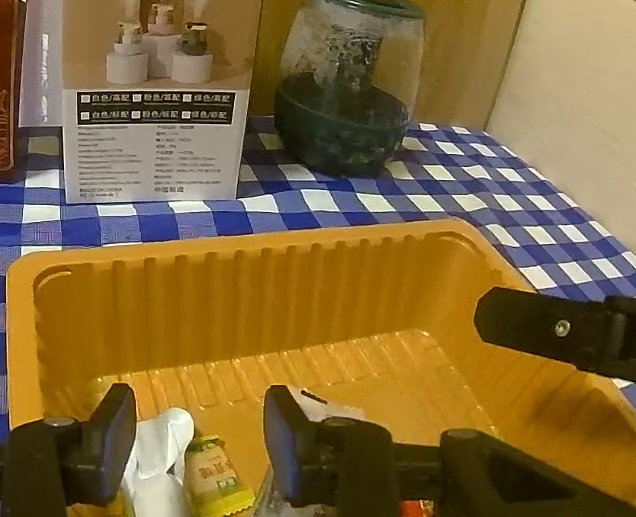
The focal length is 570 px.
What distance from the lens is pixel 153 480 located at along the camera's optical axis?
0.21 metres

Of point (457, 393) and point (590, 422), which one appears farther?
point (457, 393)

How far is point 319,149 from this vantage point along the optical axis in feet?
1.65

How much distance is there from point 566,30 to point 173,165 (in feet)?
1.65

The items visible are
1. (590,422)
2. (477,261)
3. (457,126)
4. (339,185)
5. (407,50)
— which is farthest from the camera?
(457,126)

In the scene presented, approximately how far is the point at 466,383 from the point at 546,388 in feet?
0.19

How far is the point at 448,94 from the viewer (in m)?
0.68

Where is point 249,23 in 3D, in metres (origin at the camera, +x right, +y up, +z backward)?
(-0.042, 0.161, -0.364)

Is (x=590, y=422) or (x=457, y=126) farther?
(x=457, y=126)

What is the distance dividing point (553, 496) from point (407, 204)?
0.44 metres

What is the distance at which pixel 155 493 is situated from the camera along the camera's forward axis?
0.21 metres

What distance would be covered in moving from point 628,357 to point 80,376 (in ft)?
0.81

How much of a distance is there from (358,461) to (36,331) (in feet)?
0.58

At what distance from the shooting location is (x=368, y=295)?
34.0 centimetres

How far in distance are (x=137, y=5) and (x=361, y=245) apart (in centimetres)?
20.8

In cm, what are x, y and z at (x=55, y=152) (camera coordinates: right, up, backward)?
(-22.4, 9.4, -44.7)

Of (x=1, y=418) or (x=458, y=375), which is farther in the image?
(x=458, y=375)

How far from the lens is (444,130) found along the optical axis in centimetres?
69.9

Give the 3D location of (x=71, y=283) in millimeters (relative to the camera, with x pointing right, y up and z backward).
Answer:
(-117, -12, -253)

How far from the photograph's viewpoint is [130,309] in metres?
0.27

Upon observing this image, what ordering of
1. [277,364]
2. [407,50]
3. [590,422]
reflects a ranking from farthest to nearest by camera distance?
[407,50]
[277,364]
[590,422]

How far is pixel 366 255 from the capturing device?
1.079ft

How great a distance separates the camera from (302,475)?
96mm
